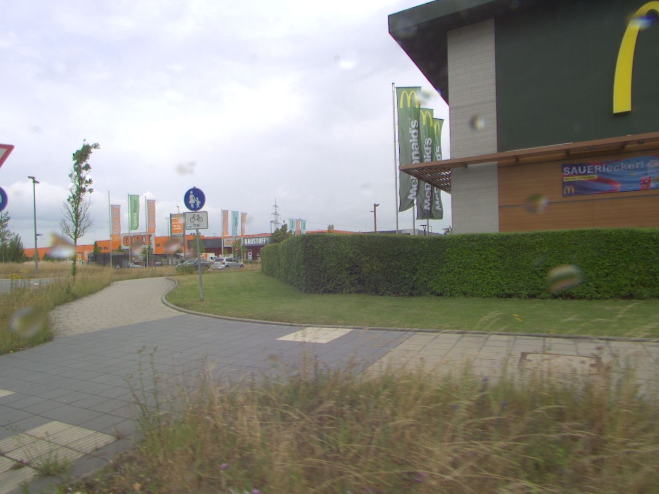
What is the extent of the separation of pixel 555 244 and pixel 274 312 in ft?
19.8

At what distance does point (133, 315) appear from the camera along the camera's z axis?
31.6 ft

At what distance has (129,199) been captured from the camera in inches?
2197

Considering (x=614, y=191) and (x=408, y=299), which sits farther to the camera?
(x=614, y=191)

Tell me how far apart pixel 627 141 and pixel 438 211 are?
1820 centimetres

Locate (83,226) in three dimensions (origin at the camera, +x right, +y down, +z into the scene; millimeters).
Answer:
(-10482, -830, 18329)

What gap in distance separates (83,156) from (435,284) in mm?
15652

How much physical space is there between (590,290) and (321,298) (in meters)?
5.96

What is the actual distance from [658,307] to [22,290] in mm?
15602

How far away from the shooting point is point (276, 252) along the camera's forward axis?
804 inches

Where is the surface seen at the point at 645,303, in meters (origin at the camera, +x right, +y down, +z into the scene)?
(5.95, 1.04, 8.95)

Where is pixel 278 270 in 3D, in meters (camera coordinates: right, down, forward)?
(-2.32, 1.05, 19.99)

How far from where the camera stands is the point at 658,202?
14.1 metres

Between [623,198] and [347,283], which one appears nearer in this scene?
[347,283]

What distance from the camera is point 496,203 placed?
1607 cm

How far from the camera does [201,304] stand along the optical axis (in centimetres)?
1093

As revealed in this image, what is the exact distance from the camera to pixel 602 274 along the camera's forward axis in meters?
9.45

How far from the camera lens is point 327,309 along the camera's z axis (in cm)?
964

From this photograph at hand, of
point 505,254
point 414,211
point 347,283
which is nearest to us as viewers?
point 505,254

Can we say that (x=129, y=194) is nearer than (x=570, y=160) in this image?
No

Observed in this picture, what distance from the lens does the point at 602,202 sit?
14.7m

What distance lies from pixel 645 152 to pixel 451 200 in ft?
18.6

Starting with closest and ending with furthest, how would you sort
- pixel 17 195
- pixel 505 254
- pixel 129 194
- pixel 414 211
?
1. pixel 17 195
2. pixel 505 254
3. pixel 414 211
4. pixel 129 194
